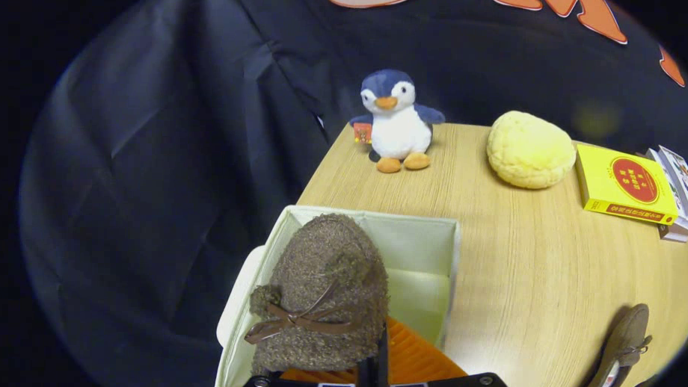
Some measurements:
The z-distance from the camera to the yellow round bun-like cushion @ <532, 150> is 30.7 centimeters.
Of the surface at <567, 116> and the wooden table @ <538, 276>, the one farther from the camera is the surface at <567, 116>.
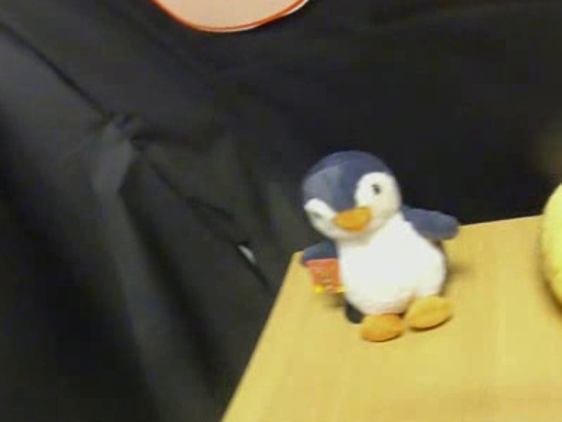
The z-distance from the camera to the penguin plush @ <383, 250> is 49.7 centimeters.
Of the surface at <166, 419> and the surface at <474, 59>, the one farther from the camera is the surface at <166, 419>.
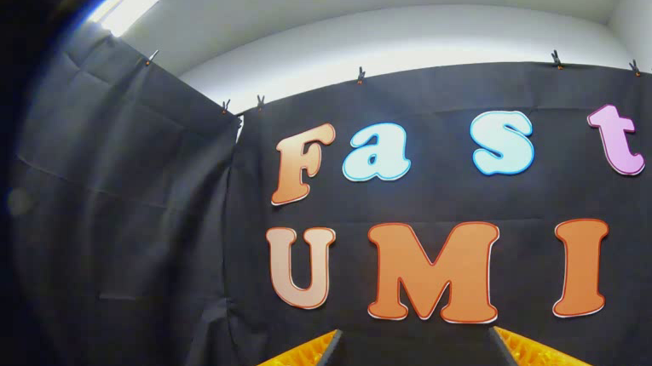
The z-distance from the camera to the surface at <613, 112> is 49.5 centimeters.
Of the surface at <474, 273> and the surface at <206, 195>, the one farther from the camera is the surface at <206, 195>.
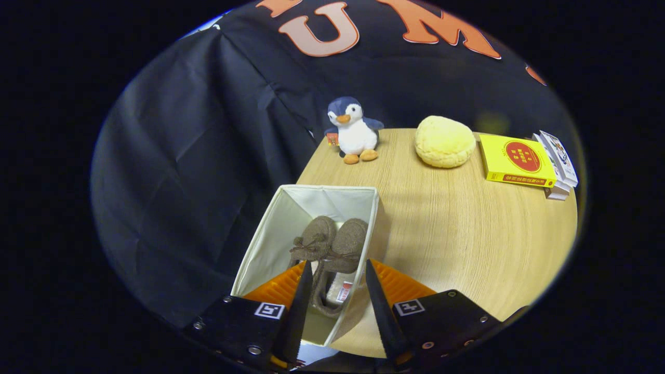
The z-distance from the camera to the worktop @ <457, 234> is 29.3 centimeters.
Of the surface at <311, 182> and the open box @ <270, 228>, the one farther from the camera is the surface at <311, 182>.
